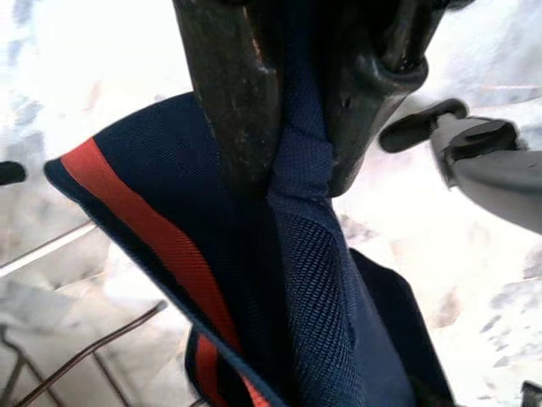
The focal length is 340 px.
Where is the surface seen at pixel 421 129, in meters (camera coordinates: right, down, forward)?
(0.294, -0.157, 0.657)

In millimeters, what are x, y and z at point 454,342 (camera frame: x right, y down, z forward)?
(534, 389, 972)

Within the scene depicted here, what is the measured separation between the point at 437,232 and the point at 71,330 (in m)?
1.134

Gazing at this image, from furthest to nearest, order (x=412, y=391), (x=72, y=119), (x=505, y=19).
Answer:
(x=72, y=119), (x=505, y=19), (x=412, y=391)

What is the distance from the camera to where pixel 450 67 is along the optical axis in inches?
26.41

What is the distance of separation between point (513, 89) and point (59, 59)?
0.990 metres

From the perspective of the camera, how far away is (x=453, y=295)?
0.906m

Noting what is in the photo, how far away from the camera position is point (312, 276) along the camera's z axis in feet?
0.237

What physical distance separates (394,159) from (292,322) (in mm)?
752

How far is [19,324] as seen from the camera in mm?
1089

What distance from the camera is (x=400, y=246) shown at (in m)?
0.853

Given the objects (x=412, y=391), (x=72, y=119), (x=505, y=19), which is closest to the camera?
(x=412, y=391)

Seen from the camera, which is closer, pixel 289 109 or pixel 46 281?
pixel 289 109

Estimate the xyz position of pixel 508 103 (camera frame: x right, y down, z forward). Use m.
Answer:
(0.490, -0.219, 0.688)

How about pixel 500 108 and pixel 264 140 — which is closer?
pixel 264 140

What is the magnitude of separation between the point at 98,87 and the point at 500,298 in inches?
45.33

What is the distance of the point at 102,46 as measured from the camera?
75.1 centimetres

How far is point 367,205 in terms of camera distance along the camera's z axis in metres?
0.814

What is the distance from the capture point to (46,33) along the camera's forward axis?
2.471 feet

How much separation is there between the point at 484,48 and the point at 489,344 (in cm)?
79.9

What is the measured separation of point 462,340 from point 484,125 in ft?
2.551

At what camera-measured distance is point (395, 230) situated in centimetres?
83.5

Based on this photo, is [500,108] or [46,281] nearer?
[500,108]
